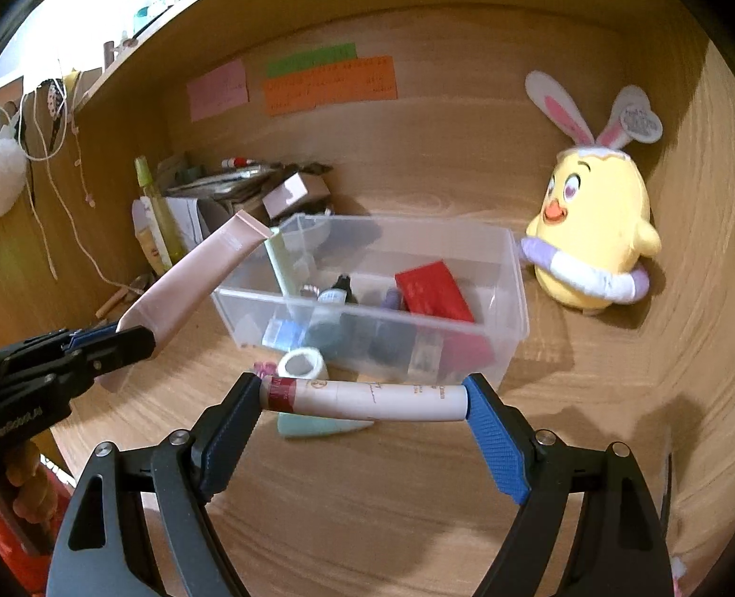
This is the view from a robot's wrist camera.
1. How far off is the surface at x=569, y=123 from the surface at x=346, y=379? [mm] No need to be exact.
368 mm
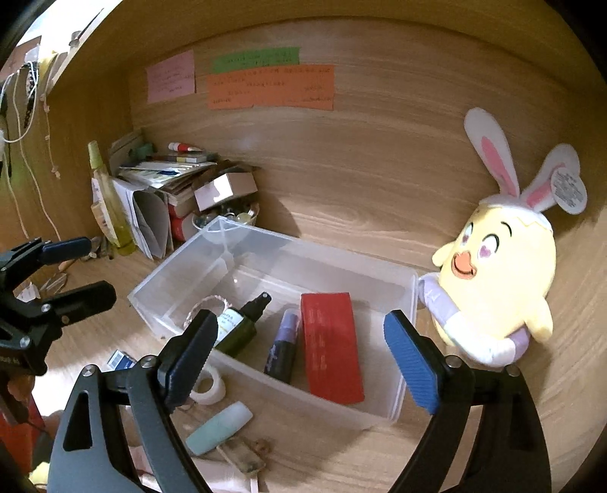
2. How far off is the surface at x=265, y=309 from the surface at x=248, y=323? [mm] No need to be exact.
63 mm
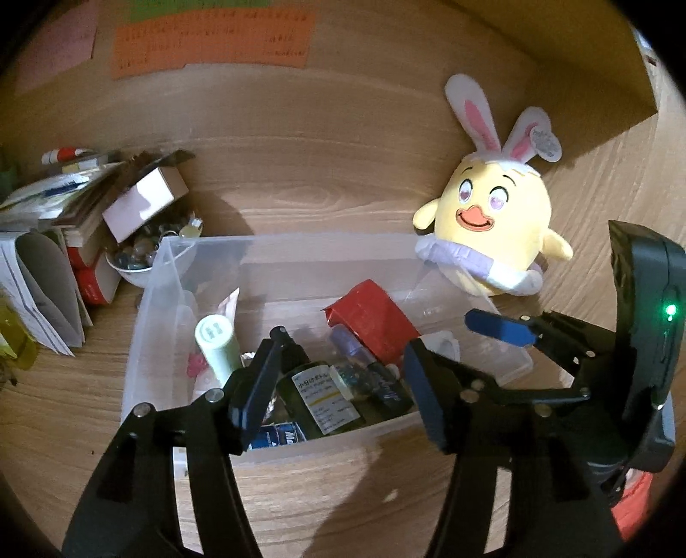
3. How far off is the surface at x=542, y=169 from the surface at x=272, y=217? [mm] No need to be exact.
375 mm
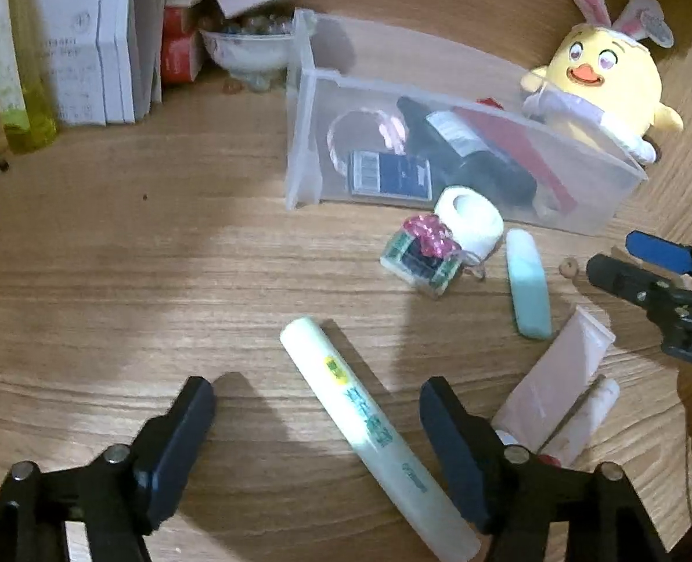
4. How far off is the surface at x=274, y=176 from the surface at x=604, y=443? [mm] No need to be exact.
239 mm
